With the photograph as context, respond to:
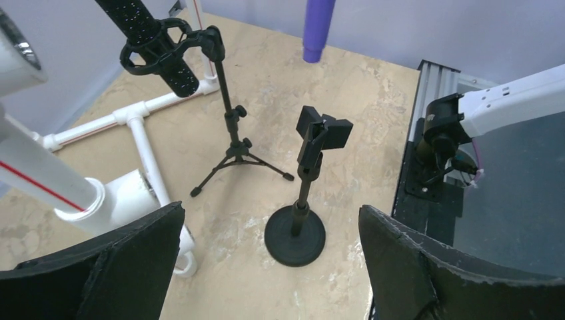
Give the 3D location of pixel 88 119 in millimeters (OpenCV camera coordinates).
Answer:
(-447, -96, 638)

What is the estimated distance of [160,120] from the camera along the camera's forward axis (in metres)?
0.640

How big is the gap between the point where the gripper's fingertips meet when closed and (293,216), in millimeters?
264

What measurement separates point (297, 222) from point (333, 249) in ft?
0.409

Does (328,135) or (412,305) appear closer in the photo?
(412,305)

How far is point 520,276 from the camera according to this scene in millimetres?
62

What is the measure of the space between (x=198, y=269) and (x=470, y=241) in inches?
19.19

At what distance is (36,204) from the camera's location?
53.6 centimetres

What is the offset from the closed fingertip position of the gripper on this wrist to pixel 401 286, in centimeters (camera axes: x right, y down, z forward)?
(4.6, 1.7, -5.4)

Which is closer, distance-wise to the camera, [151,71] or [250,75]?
[151,71]

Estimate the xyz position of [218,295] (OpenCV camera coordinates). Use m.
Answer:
(-0.112, 0.218, 0.466)

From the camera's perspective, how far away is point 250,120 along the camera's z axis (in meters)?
0.647

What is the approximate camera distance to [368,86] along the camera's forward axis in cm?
71.2

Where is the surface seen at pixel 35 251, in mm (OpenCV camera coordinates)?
(-437, 155, 493)

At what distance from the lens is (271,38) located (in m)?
0.792

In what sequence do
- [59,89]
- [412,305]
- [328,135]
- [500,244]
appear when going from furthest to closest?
[59,89] → [500,244] → [328,135] → [412,305]

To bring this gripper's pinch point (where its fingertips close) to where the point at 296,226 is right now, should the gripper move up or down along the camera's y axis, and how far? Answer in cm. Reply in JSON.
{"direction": "down", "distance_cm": 7.6}

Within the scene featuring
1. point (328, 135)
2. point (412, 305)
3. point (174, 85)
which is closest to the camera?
point (412, 305)

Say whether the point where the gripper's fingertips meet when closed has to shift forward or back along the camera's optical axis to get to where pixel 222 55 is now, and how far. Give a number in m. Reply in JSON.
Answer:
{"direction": "forward", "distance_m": 0.193}

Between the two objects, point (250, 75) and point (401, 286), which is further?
point (250, 75)

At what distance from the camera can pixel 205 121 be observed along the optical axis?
2.111ft

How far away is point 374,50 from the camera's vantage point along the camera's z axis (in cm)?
78.1

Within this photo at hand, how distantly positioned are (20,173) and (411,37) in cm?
79.2

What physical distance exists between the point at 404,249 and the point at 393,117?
2.055ft

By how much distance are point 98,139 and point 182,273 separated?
0.370 m

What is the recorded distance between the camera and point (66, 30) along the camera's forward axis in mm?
584

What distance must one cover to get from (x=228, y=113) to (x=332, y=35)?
49.3cm
